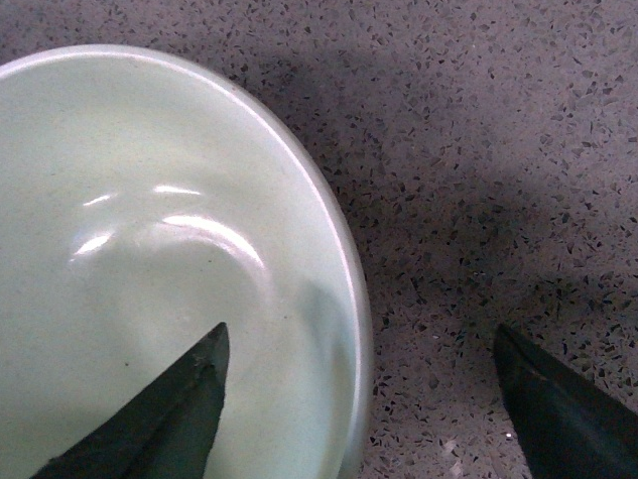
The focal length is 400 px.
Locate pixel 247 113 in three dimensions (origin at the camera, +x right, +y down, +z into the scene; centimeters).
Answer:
(-1.4, -2.5, 8.0)

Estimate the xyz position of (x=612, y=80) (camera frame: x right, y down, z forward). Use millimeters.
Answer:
(89, -48, 121)

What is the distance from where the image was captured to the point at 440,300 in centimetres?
12.4

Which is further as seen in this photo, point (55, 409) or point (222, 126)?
point (55, 409)

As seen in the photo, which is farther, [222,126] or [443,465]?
[443,465]

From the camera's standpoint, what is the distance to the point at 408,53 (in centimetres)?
13.4

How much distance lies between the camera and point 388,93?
0.440ft

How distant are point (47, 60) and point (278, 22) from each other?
81 millimetres

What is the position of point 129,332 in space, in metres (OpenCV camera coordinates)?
(-0.068, 0.033, 0.143)

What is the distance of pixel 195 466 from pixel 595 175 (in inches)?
5.18

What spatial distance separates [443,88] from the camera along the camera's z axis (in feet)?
0.429

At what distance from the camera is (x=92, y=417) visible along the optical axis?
0.133 meters

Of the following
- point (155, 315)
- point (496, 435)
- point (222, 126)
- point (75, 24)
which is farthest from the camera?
point (75, 24)

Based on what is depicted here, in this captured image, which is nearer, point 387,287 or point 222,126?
point 222,126

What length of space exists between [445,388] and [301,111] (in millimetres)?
102

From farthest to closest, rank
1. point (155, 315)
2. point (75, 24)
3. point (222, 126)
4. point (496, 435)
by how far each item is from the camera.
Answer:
point (75, 24) > point (155, 315) > point (496, 435) > point (222, 126)

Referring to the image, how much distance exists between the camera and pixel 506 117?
126 millimetres

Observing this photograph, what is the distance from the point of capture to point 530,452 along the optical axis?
8.5cm

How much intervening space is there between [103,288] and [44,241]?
0.024m

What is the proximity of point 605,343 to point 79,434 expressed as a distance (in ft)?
0.542

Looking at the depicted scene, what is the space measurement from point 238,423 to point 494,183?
112 millimetres

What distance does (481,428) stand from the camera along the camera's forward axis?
0.118 m

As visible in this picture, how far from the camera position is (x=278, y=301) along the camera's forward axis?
131 mm
